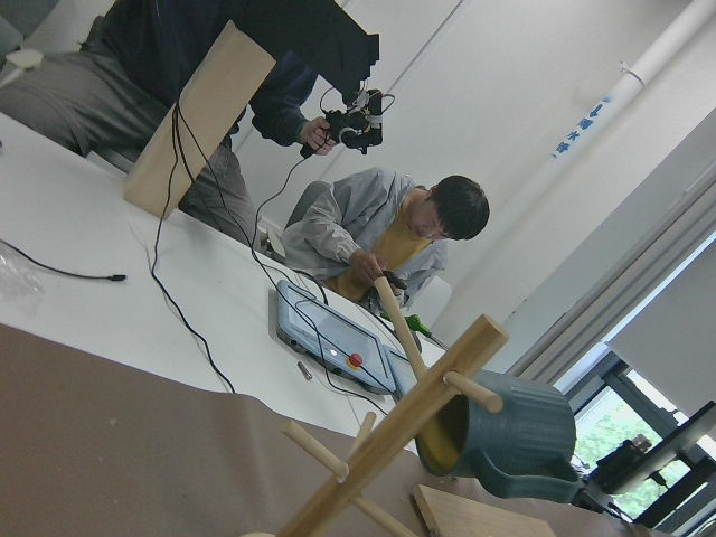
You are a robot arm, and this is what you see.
Looking through the camera, the surface at column 311, row 367 is about 3 ft away.
The surface at column 571, row 93 appears at a camera distance of 9 ft.
Between the surface at column 587, row 499 and the surface at column 457, row 209, the nearer to the camera turns out to be the surface at column 587, row 499.
Relative to the surface at column 29, row 354, the surface at column 515, row 44 is further back by 7 ft.
